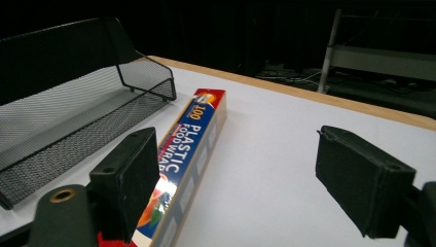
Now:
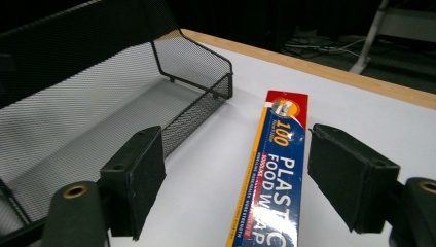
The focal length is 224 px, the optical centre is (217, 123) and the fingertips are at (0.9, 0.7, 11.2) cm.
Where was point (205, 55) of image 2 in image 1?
[153, 65]
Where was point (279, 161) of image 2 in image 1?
[189, 127]
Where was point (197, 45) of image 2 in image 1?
[151, 60]
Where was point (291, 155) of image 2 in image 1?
[199, 124]
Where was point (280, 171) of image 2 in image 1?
[188, 133]
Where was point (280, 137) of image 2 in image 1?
[195, 114]
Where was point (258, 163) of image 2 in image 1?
[174, 129]
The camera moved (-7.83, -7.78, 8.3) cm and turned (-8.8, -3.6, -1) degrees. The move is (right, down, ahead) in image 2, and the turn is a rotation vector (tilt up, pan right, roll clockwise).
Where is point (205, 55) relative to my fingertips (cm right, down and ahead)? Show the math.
Same point in image 1: (153, 65)
Lens distortion: small
Corrected for the turn = (153, 65) rotated by (8.8, 3.6, 1) degrees = (166, 27)
Shift in x = 166 - 205 = -39 px
Pixels from centre = 166 - 217 = -51 px
Depth = (focal length * move right - pixels from centre * move ahead) / shift = (224 * (-7.83) - (-51) * 8.3) / (-39) = (-1753.92 - (-423.3)) / (-39) = -1330.62 / (-39) = 34.1 cm
Right of the camera = (x - centre x) * depth / focal length = (205 - 217) * 34.1 / 224 = -1.8 cm
Down from the camera = (y - centre y) * depth / focal length = (55 - 123) * 34.1 / 224 = -10.4 cm
Offset = (right, down, depth) - fingertips = (-1.8, -10.4, 34.1) - (0.9, 0.7, 11.2) = (-2.7, -11.1, 22.9) cm
Between the fingers? no
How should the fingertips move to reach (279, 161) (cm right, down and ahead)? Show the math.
Same point in image 1: (189, 127)
Lens distortion: small
Corrected for the turn = (189, 127) rotated by (8.8, 3.6, 1) degrees = (203, 92)
Shift in x = 203 - 279 = -76 px
Pixels from centre = 203 - 217 = -14 px
Depth = (focal length * move right - pixels from centre * move ahead) / shift = (224 * (-7.83) - (-14) * 8.3) / (-76) = (-1753.92 - (-116.2)) / (-76) = -1637.72 / (-76) = 21.5 cm
Right of the camera = (x - centre x) * depth / focal length = (279 - 217) * 21.5 / 224 = 6.0 cm
Down from the camera = (y - centre y) * depth / focal length = (161 - 123) * 21.5 / 224 = 3.6 cm
Offset = (right, down, depth) - fingertips = (6.0, 3.6, 21.5) - (0.9, 0.7, 11.2) = (5.1, 2.9, 10.3) cm
Between the fingers? no
